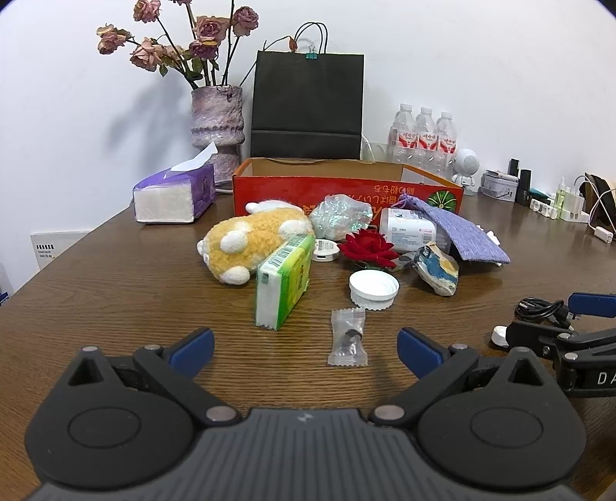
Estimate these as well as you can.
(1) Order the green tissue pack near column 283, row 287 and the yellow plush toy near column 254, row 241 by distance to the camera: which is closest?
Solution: green tissue pack
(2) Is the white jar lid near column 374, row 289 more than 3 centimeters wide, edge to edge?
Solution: Yes
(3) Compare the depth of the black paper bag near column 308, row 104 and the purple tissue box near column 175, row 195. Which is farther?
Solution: black paper bag
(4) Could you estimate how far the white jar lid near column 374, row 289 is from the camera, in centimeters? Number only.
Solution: 22.3
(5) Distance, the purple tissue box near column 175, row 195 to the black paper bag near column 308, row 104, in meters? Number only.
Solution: 0.385
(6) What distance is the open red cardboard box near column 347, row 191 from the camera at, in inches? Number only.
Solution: 14.1
